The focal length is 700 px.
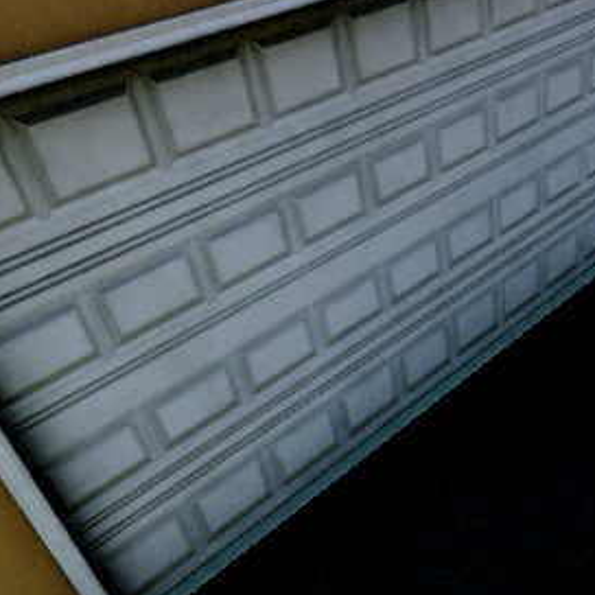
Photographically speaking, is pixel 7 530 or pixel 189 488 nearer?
pixel 7 530

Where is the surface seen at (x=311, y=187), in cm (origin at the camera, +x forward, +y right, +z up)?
(344, 9, 52)

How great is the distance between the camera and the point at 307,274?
3595 mm

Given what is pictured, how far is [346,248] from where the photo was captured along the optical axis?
12.1 ft

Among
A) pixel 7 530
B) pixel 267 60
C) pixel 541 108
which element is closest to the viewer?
pixel 7 530

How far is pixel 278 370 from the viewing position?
3675mm

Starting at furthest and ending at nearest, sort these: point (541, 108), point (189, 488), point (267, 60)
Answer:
point (541, 108) > point (189, 488) > point (267, 60)

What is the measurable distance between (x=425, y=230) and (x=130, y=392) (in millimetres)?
1866

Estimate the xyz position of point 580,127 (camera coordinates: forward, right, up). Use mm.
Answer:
(4673, 1966, 1165)

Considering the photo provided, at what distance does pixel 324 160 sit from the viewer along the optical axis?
136 inches

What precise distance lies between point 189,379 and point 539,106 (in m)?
2.74

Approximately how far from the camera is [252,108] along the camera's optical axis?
313 cm

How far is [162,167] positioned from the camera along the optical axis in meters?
2.97

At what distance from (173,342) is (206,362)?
211mm

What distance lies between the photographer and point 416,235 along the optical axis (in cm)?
400

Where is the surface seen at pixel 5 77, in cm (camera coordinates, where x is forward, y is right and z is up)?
(243, -87, 67)

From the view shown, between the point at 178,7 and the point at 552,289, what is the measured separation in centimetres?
349

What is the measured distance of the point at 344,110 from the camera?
11.2 ft

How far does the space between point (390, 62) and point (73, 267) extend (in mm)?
1780

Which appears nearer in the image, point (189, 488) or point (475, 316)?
point (189, 488)

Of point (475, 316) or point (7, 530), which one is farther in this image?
point (475, 316)

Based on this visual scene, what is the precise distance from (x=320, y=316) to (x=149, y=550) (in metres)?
1.44

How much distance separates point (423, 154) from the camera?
383cm
